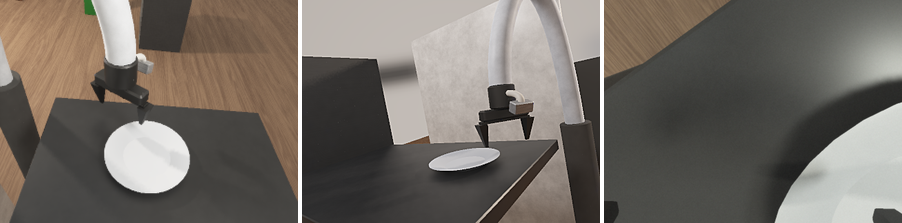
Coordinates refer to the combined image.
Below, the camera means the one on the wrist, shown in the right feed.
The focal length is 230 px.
Looking through the camera, the plate @ (867, 180) is about 13 cm away.
The distance from the camera to the spot at (850, 152) is 11 cm.
The Euclidean distance from the plate @ (867, 180) to the spot at (850, 152) measures 3 cm.
The range from the camera to the spot at (741, 189) is 13 cm.
The z-distance from the camera to the spot at (665, 98) is 11 cm.
The spot at (808, 183) lies at roughly 12 cm from the camera.
The direct distance between the spot at (741, 189) and the spot at (808, 183) works out to 4 cm.
The depth of the spot at (677, 25) exceeds that of the spot at (620, 99) by 68 cm.
